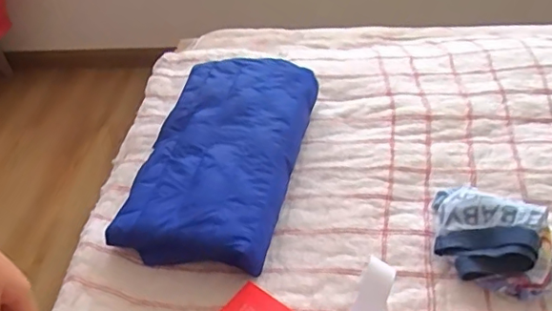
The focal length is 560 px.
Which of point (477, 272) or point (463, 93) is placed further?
point (463, 93)

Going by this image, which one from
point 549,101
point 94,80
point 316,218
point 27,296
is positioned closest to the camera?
point 27,296

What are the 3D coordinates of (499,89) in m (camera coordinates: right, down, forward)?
(0.379, -0.113, 1.010)

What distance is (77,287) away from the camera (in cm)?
71.8

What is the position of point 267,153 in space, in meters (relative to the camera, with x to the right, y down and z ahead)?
(-0.013, -0.003, 0.792)

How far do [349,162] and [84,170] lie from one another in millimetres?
1096

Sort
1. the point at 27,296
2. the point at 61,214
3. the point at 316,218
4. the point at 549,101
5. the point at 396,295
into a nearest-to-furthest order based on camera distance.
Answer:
the point at 27,296, the point at 396,295, the point at 316,218, the point at 549,101, the point at 61,214

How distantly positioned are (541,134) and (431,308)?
0.393m

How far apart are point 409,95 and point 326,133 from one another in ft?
0.558

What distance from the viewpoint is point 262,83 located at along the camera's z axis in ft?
2.958

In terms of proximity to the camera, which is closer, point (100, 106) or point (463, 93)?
point (463, 93)

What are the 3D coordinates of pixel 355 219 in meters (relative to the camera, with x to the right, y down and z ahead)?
(0.109, 0.090, 0.796)

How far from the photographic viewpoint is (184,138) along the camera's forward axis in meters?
0.849

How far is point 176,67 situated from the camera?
3.576 feet

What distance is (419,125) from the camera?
934 millimetres

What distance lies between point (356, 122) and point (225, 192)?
0.316 m

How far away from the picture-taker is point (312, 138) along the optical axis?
3.034 ft

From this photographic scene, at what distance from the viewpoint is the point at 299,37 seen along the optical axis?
1226mm

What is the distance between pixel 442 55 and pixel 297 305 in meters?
0.630

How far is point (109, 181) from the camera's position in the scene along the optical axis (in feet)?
2.930

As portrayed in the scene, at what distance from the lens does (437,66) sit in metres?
1.081

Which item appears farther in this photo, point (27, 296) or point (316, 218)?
point (316, 218)

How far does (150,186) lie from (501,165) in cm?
51.8
